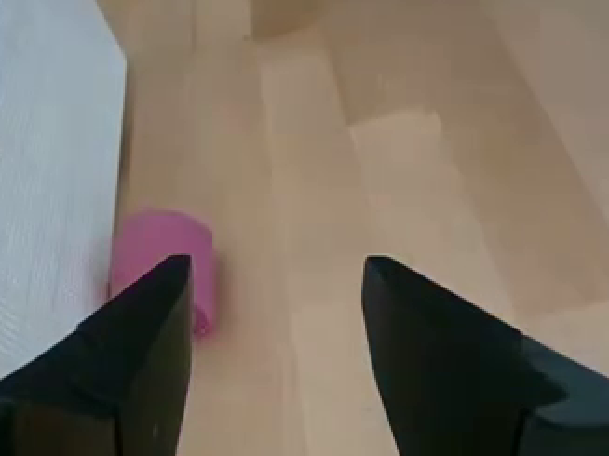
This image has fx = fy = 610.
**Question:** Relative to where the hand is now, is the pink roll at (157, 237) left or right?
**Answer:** left

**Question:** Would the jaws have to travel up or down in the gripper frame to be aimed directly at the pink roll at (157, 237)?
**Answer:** down

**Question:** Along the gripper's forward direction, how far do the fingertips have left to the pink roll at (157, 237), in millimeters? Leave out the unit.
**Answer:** 179

